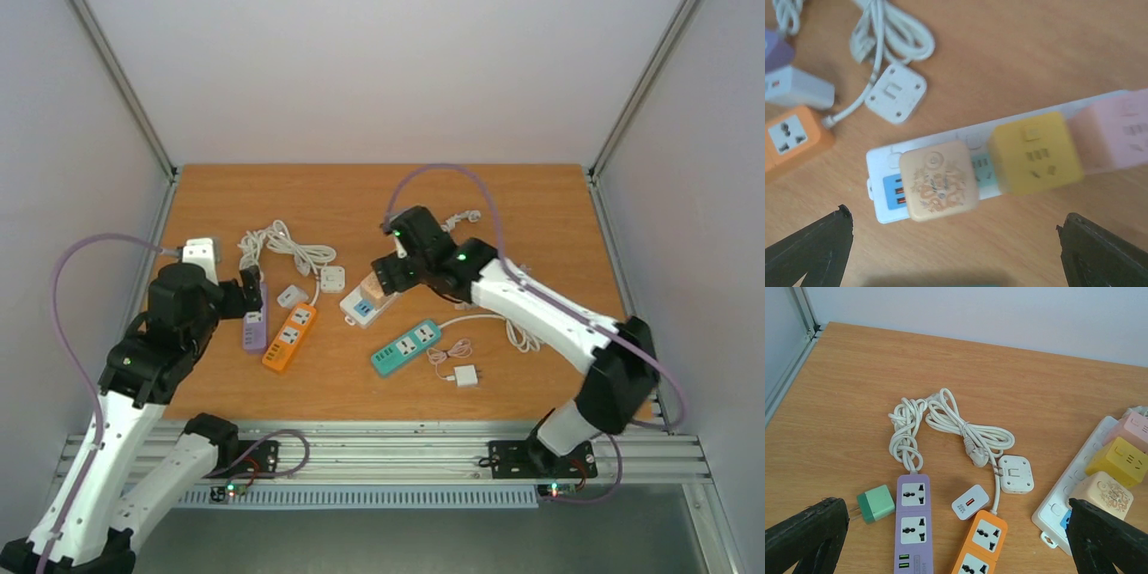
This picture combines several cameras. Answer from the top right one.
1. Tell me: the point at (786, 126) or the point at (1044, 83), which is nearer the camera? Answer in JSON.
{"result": "point at (786, 126)"}
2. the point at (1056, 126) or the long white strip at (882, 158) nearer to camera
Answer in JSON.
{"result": "point at (1056, 126)"}
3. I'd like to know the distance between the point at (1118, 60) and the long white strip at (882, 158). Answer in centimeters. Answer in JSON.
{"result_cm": 31.8}
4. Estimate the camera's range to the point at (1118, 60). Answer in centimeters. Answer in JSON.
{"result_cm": 30.1}
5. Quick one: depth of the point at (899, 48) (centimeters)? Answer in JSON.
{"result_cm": 28.6}
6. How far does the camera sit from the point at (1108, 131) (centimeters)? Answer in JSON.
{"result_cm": 19.0}
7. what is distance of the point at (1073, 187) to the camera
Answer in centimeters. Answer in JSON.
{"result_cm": 26.8}
